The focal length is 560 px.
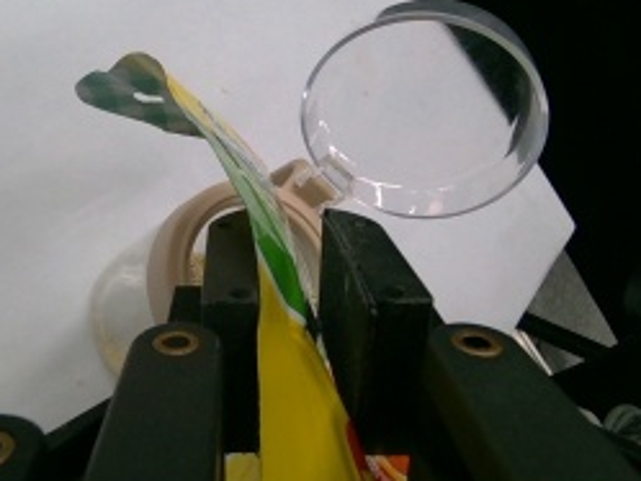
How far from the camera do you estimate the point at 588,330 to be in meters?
1.569

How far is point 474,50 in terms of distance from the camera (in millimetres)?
180

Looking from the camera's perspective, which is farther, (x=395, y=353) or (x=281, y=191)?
(x=281, y=191)

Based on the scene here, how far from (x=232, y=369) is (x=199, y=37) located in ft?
0.971

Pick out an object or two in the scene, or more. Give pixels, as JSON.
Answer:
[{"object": "beige ring", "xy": [186, 232]}]

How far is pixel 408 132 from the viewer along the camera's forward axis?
0.692ft

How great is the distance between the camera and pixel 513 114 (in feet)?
0.627

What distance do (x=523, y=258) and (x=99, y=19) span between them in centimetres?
35.9

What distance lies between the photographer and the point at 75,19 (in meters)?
0.286

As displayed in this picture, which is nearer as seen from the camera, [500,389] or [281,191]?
[500,389]

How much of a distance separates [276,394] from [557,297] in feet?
5.515

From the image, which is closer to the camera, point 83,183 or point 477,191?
point 477,191

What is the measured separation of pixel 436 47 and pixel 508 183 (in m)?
0.054

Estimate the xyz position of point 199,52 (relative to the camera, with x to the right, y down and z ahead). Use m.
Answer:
(-0.073, -0.113, 0.332)

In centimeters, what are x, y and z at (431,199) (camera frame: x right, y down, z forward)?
(4.0, -1.5, 21.6)

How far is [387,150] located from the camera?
0.216 meters

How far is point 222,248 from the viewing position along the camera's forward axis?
99mm

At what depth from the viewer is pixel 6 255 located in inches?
9.20
